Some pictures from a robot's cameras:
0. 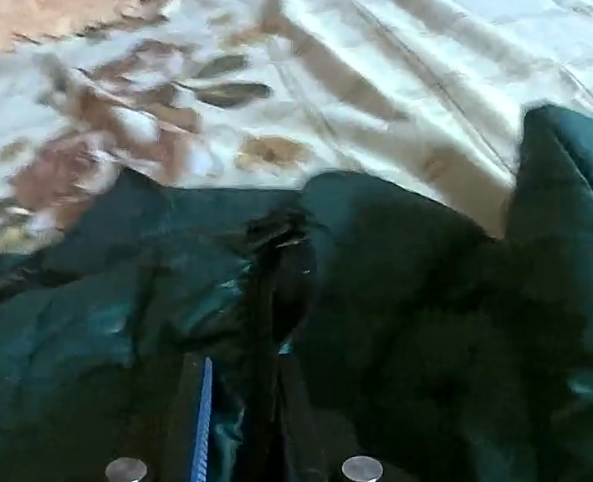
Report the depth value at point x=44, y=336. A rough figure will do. Approximately 19 centimeters.
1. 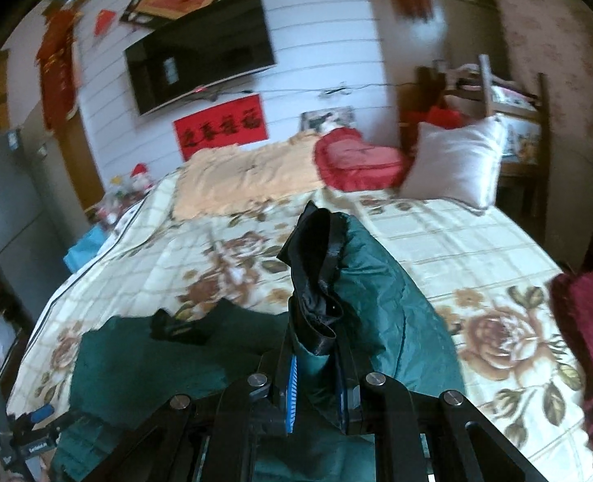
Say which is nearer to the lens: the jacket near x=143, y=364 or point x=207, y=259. The jacket near x=143, y=364.
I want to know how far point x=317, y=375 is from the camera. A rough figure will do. Approximately 9 centimeters.
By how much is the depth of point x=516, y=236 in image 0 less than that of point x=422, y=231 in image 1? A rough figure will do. 35 centimeters.
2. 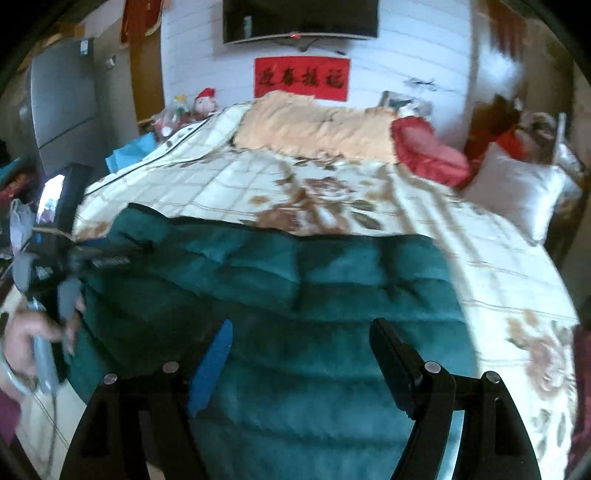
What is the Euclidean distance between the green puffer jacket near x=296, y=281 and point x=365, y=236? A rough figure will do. Approximately 9 centimeters.
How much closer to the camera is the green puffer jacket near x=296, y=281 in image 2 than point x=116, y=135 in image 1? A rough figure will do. 94 centimeters.
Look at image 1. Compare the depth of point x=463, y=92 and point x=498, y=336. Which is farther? Point x=463, y=92.
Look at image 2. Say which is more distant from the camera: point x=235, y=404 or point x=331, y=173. Point x=331, y=173.
